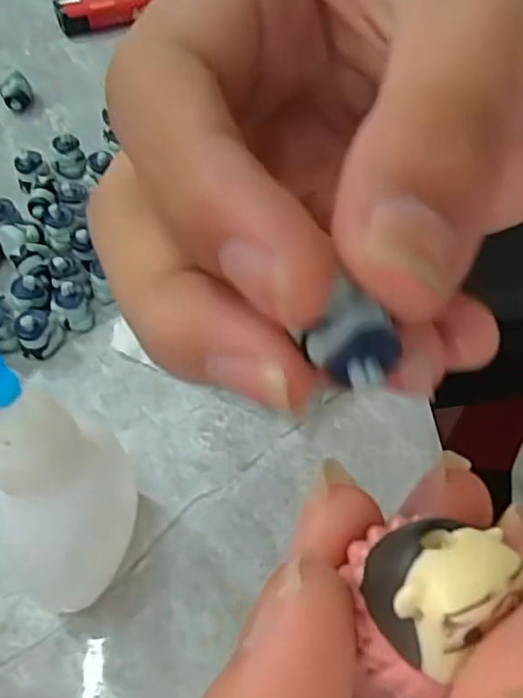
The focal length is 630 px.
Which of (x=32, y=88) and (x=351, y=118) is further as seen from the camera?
(x=32, y=88)

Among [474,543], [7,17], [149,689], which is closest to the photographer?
[474,543]

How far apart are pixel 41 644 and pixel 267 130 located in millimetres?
119

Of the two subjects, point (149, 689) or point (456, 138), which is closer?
point (456, 138)

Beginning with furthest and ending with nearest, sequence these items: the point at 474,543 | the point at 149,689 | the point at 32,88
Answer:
the point at 32,88 → the point at 149,689 → the point at 474,543

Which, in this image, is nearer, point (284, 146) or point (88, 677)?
point (284, 146)

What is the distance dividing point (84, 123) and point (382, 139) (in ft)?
0.643

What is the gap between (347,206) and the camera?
0.255 feet

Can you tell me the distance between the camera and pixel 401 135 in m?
0.077

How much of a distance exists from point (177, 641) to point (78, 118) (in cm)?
19.5

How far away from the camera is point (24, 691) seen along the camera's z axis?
0.135 m

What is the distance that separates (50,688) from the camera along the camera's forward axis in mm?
135

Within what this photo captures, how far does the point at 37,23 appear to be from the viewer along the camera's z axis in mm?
281

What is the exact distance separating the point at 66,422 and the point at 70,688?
0.223 ft

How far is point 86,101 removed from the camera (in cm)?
25.2

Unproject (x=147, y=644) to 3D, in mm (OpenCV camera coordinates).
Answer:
(-25, 66, 141)

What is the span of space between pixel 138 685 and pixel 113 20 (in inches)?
10.42

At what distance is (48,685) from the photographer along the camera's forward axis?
0.136m

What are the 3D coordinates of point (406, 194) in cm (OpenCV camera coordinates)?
(1.7, -1.9, 7.5)

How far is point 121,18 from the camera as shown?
0.280 meters

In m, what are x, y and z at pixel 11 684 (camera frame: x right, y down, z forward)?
(-0.053, 0.071, 0.135)

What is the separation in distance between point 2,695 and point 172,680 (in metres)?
0.036

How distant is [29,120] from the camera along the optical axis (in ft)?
0.800
